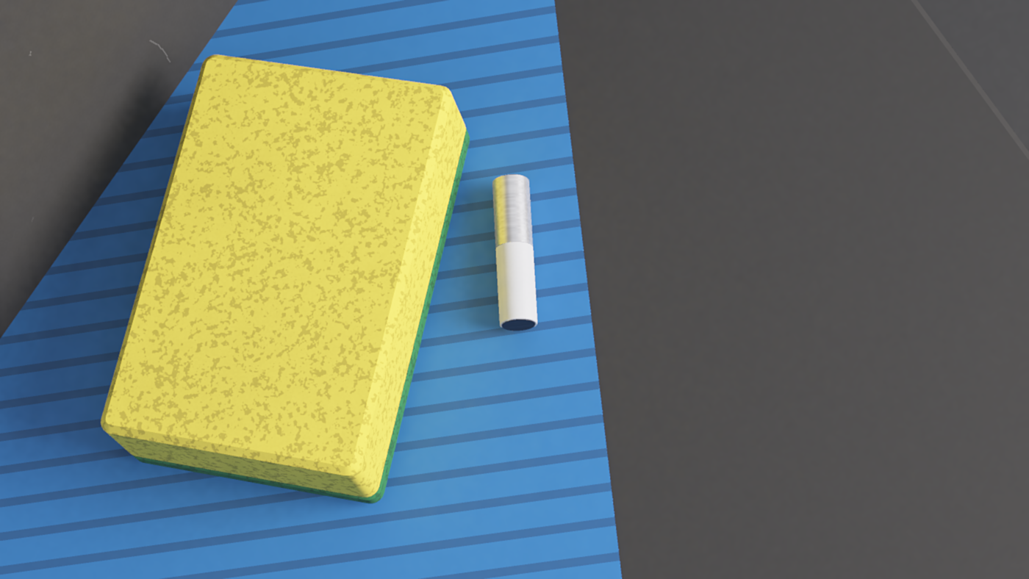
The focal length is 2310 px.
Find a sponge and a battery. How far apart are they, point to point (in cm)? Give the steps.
Sponge: pixel (289, 278), depth: about 63.3 cm
Battery: pixel (514, 253), depth: about 64.9 cm
Offset across the image: about 6.2 cm
Depth offset = 64.9 - 63.3 = 1.6 cm
Straight-line distance = sqrt(offset across the image^2 + depth offset^2) = sqrt(6.2^2 + 1.6^2) = 6.4 cm
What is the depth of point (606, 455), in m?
0.636
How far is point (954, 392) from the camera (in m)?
0.627
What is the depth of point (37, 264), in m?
0.674
